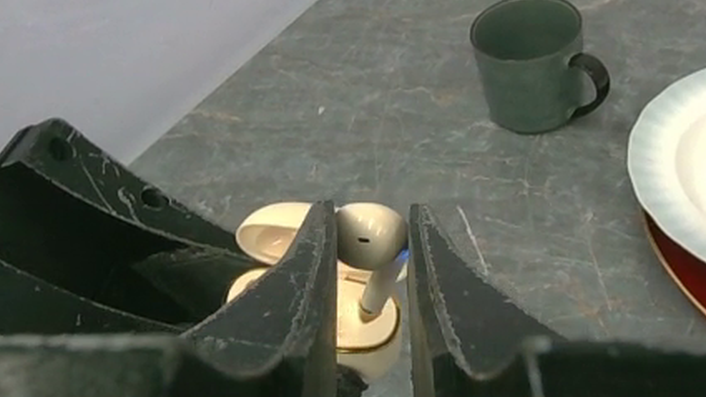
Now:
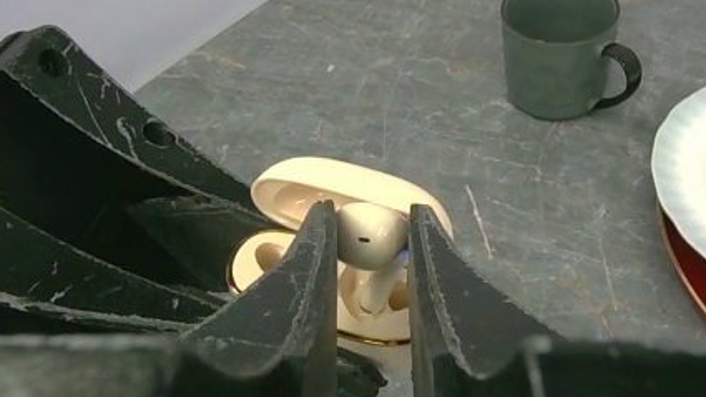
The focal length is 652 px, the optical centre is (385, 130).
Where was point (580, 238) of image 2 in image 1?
[570, 244]
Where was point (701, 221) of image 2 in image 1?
[680, 213]
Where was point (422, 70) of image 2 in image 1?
[408, 101]
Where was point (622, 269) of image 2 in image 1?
[613, 269]
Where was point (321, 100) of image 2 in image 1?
[314, 142]
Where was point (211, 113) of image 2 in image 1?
[213, 167]
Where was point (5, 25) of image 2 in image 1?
[12, 108]
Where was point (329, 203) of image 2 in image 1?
moved
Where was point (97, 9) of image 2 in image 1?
[96, 81]
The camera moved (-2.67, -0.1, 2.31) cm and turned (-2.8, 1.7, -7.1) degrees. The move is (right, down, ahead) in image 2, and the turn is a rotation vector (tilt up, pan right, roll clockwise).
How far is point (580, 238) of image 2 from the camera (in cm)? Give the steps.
Match in image 1: (570, 244)
Lens distortion: small
Without the rotation = (570, 244) rotated by (2.8, -1.7, 7.1) degrees = (535, 231)
Shift in x = 535 - 580 = -45 px
Pixels from centre = 535 - 385 = 150 px
Depth = (focal length * move right - pixels from centre * move ahead) / shift = (652 * (-2.67) - 150 * 2.31) / (-45) = (-1740.84 - 346.5) / (-45) = -2087.34 / (-45) = 46.4 cm
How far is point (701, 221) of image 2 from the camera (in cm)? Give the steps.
Match in image 1: (680, 213)
Lens distortion: small
Without the rotation = (680, 213) rotated by (2.8, -1.7, 7.1) degrees = (645, 214)
Shift in x = 645 - 701 = -56 px
Pixels from centre = 645 - 385 = 260 px
Depth = (focal length * move right - pixels from centre * move ahead) / shift = (652 * (-2.67) - 260 * 2.31) / (-56) = (-1740.84 - 600.6) / (-56) = -2341.44 / (-56) = 41.8 cm
